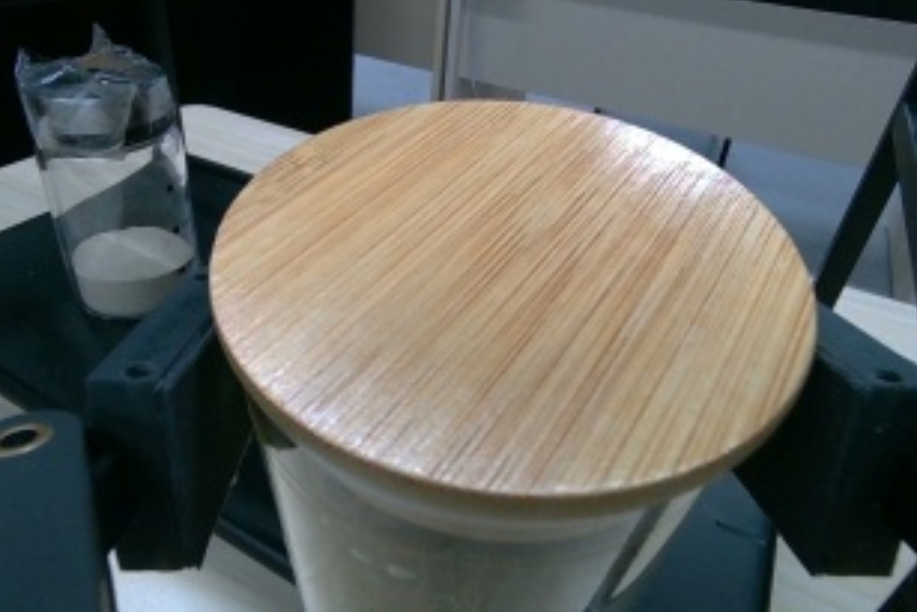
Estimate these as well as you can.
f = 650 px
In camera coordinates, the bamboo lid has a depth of 6.0 cm.
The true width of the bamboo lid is 5.5 cm.
